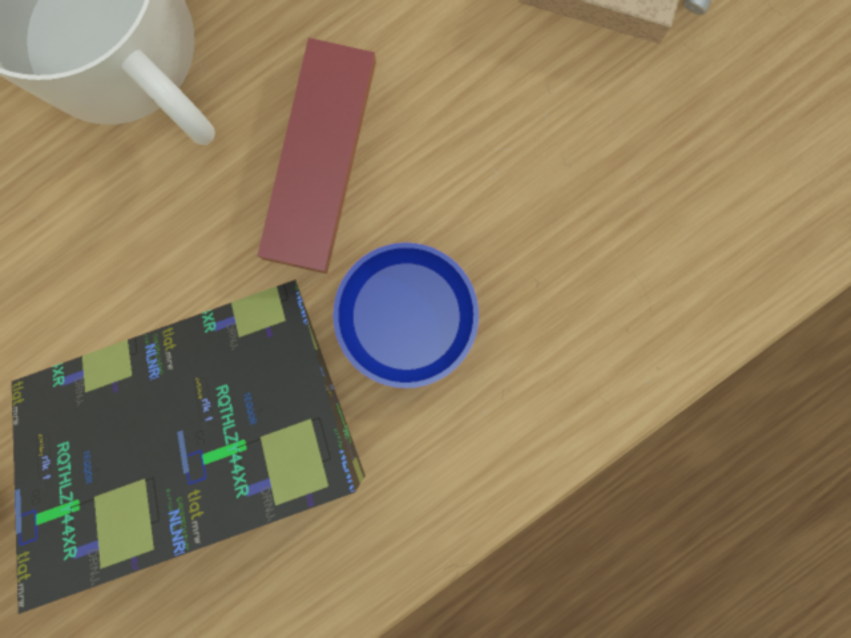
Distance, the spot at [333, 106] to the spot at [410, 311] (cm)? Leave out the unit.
9
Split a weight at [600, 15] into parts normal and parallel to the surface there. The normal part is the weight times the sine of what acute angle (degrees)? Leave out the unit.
0
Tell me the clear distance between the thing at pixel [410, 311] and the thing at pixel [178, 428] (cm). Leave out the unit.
1
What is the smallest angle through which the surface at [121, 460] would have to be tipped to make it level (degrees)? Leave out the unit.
40
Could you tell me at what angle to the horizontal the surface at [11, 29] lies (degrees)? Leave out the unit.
87
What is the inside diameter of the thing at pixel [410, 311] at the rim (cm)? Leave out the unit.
6
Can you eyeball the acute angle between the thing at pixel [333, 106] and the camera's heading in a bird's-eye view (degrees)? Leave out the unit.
14
